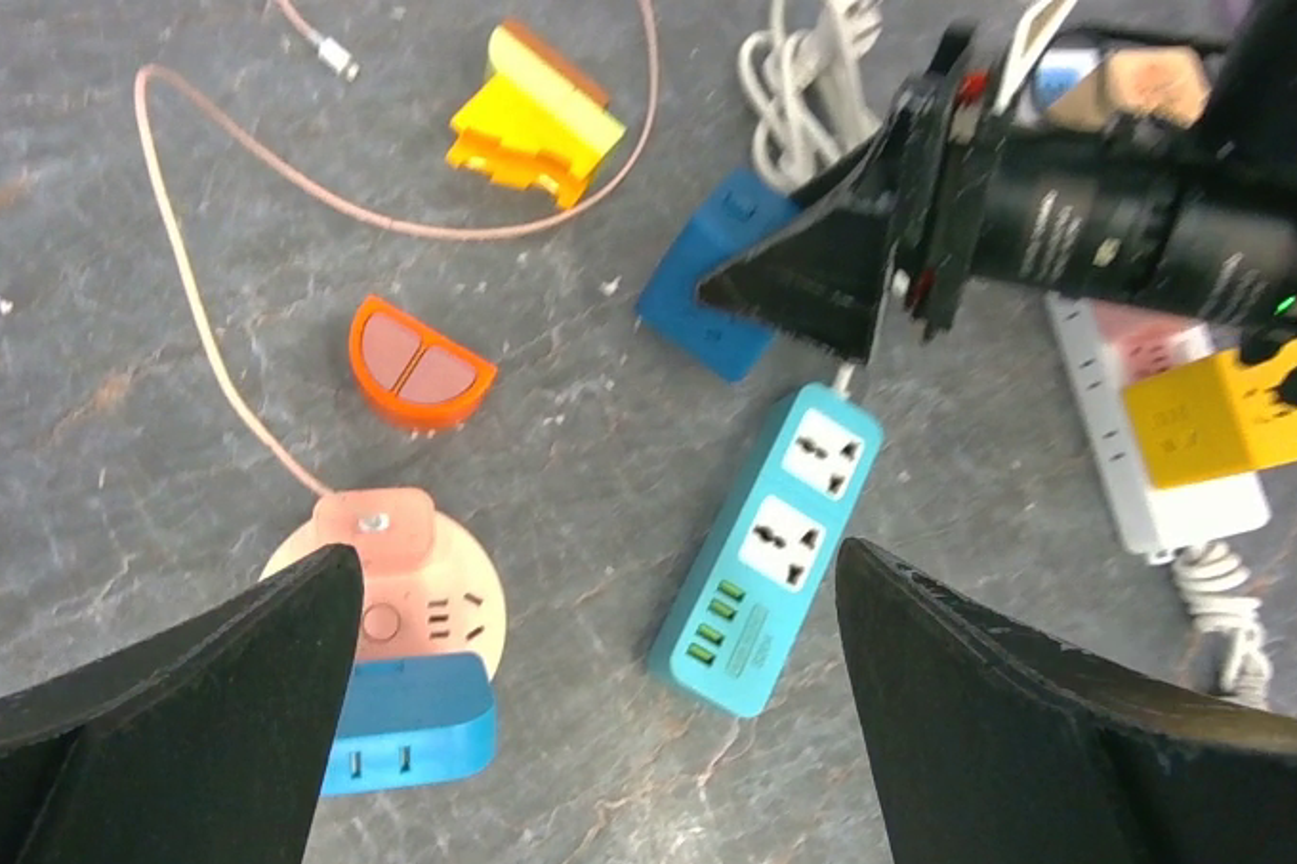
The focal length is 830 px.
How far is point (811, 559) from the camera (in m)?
0.38
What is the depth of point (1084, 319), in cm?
46.2
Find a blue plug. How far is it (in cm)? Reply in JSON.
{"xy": [742, 214], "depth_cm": 36.7}
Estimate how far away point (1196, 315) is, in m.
0.27
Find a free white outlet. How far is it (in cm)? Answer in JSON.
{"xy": [781, 544], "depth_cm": 38.0}
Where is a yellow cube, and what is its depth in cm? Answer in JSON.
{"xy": [1214, 424], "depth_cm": 39.9}
